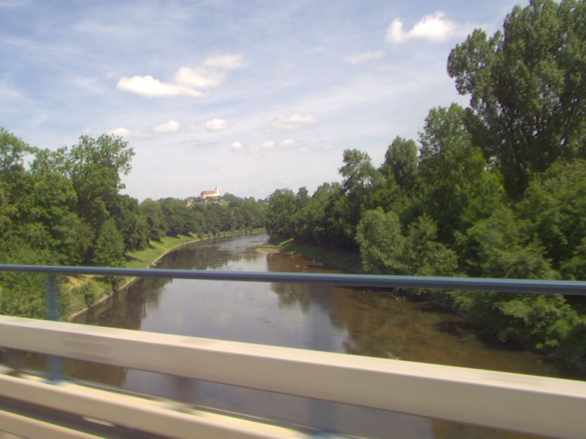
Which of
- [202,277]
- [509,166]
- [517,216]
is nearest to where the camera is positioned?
[202,277]

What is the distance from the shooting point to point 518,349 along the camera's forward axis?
51260 millimetres

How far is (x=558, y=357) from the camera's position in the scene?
43305 mm

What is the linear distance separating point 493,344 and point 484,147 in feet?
98.9

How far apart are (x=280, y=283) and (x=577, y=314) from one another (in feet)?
151

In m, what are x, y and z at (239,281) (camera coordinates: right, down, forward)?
(-0.36, 0.40, 3.38)

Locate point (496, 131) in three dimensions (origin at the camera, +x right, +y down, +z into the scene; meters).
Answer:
(26.61, -11.22, 74.91)

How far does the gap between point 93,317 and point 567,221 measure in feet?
182

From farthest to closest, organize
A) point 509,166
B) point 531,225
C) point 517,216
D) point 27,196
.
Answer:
1. point 509,166
2. point 27,196
3. point 517,216
4. point 531,225

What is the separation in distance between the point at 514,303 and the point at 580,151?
29795mm

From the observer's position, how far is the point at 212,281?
3.47 m

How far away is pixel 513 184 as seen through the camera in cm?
7386

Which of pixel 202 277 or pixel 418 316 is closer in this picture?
pixel 202 277

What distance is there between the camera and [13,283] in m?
47.1

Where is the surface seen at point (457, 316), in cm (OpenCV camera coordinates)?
(1839, 1079, 6283)

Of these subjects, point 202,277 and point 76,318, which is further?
point 76,318

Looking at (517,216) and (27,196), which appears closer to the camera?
(517,216)

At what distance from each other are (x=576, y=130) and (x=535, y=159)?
30.0ft

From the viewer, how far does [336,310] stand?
3216 millimetres

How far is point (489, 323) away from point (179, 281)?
186 feet

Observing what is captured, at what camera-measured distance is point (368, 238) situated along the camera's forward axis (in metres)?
82.7

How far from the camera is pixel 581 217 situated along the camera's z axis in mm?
49362

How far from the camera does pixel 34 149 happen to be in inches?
2750
